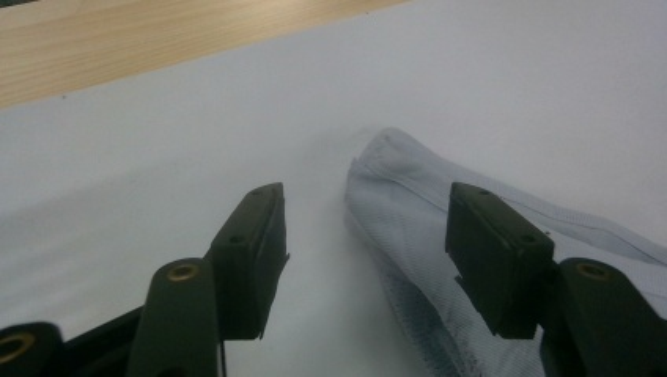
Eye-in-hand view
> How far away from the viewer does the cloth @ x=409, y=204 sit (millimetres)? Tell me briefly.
The cloth @ x=409, y=204 appears at a camera distance of 188 mm.
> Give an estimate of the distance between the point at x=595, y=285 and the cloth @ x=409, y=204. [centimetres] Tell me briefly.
The direct distance between the point at x=595, y=285 and the cloth @ x=409, y=204 works out to 12.6 cm.
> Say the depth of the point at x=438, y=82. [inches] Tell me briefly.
The range from the camera to the point at x=438, y=82 is 9.2 in.
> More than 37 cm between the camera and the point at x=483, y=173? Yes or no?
No
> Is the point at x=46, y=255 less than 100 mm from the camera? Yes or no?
No
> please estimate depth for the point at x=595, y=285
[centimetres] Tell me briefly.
The distance between the lens and the point at x=595, y=285 is 6.2 cm.
